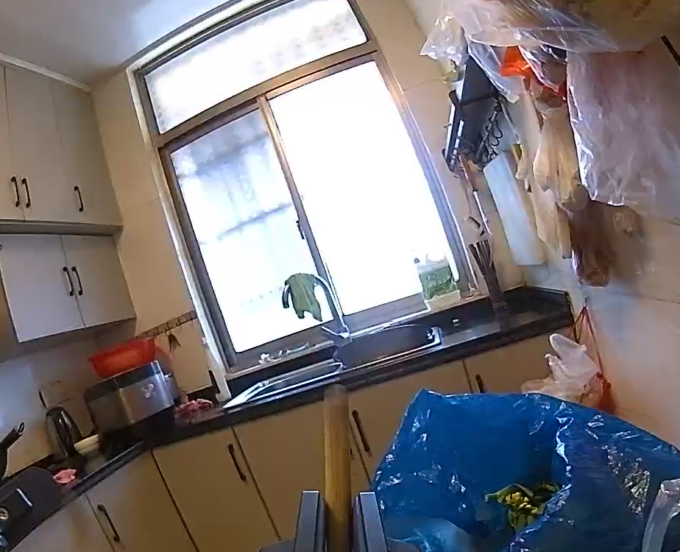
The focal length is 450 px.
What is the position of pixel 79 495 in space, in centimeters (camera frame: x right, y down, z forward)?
(-75.0, 58.0, 101.6)

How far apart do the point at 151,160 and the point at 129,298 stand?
0.676 m

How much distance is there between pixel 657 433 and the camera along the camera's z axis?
67.4cm

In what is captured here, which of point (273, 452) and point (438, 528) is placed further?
point (273, 452)

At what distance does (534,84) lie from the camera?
0.593m

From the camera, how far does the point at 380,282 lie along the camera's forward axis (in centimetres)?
189.5

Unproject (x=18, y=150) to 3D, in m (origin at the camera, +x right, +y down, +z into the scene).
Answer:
(-1.250, -0.591, 1.431)

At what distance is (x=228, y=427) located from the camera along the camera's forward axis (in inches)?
52.53

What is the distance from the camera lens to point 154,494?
131.0cm

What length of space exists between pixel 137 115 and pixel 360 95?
108.7cm

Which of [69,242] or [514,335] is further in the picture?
[69,242]

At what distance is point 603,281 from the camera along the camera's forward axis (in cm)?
77.1

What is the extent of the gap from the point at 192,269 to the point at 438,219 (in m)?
1.114

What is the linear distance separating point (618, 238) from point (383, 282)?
1.231m

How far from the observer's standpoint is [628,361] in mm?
787

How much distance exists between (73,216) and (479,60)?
5.481 feet

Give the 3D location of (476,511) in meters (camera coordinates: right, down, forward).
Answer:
(0.195, 0.317, 0.546)

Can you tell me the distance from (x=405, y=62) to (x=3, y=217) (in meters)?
1.673

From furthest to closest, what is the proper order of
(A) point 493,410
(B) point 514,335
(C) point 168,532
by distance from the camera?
(C) point 168,532, (B) point 514,335, (A) point 493,410

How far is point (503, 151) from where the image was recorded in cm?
127.5

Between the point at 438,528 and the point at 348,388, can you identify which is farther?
the point at 348,388

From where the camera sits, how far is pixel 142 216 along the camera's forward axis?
200.6 centimetres

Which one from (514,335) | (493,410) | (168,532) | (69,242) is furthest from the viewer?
(69,242)
